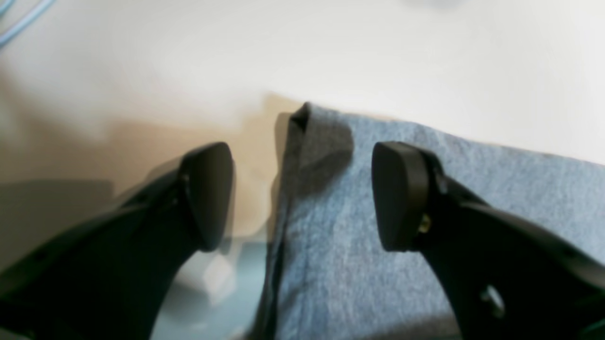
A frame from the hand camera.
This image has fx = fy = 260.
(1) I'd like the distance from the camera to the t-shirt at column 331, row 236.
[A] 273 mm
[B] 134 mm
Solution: B
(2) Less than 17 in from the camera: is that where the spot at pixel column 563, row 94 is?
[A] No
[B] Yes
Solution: B
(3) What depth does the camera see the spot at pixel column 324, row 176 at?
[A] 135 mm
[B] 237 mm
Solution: A
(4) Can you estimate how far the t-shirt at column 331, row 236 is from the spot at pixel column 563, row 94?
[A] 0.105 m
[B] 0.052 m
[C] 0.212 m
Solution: C
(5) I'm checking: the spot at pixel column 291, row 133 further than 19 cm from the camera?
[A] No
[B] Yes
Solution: A
